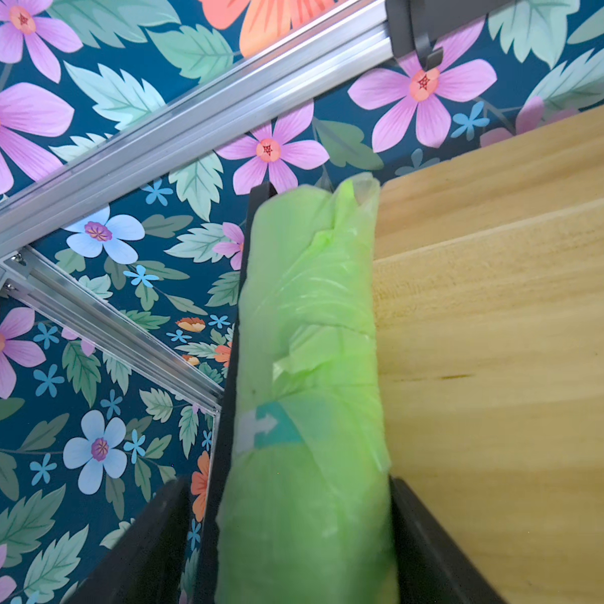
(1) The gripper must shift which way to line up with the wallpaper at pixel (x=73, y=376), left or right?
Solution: left
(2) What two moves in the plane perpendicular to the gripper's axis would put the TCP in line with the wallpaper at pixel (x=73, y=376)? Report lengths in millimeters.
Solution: left: 259, down: 168
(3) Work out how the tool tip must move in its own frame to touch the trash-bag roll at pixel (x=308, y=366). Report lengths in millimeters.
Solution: right: 5, up: 32, forward: 13
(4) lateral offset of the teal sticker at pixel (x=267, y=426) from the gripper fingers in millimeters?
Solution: left: 6
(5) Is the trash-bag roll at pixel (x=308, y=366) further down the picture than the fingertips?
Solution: no
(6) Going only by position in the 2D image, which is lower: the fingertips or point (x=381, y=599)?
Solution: point (x=381, y=599)
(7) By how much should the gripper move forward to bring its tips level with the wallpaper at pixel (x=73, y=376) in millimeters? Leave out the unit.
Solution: 264
